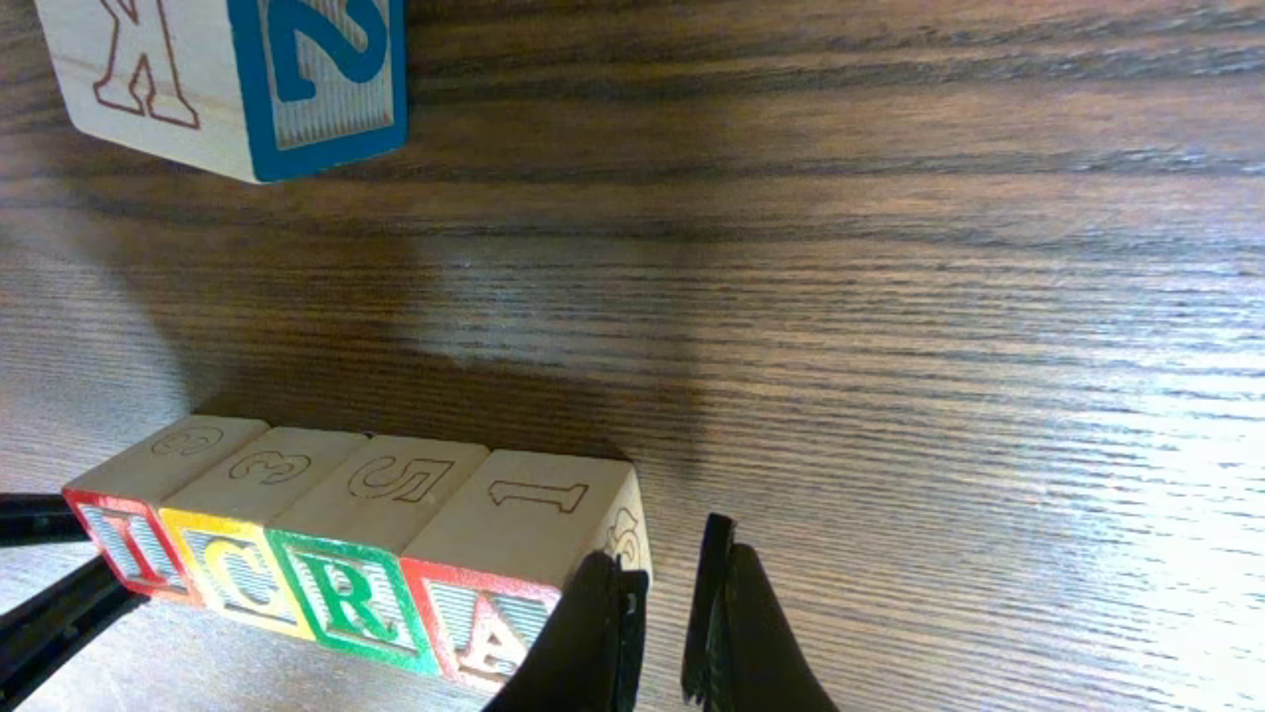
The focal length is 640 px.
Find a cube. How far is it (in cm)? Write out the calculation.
Pixel: (121, 491)
Edges: (119, 578), (179, 421)
Apparent size = √((179 − 119)² + (578 − 421)²) = 168 px
Actual size ≈ 3.6 cm
Distance from the camera = focal length × actual size ÷ apparent size = 640 × 3.6 ÷ 168 = 13.7 cm
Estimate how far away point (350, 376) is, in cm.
13.3
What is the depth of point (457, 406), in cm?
12.5
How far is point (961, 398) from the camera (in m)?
0.090
